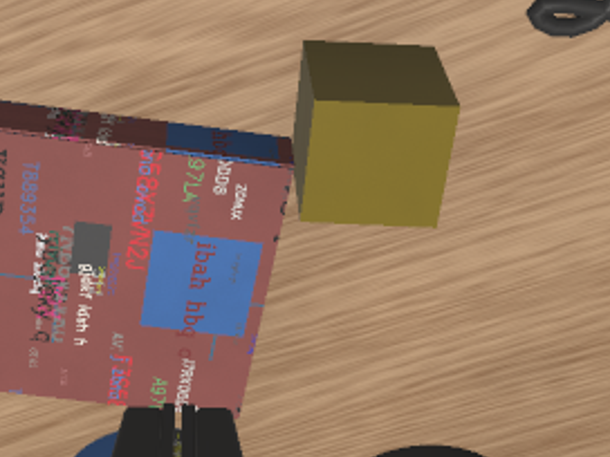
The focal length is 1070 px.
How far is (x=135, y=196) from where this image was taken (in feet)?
1.209

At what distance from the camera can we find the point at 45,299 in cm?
39.1

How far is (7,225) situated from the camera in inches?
14.62

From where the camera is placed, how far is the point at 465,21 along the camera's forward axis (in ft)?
1.195

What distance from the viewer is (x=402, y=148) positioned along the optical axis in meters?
0.339

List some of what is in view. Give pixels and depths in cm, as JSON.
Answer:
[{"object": "block", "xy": [373, 133], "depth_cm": 33.5}, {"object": "book", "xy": [30, 245], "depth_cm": 37.7}]
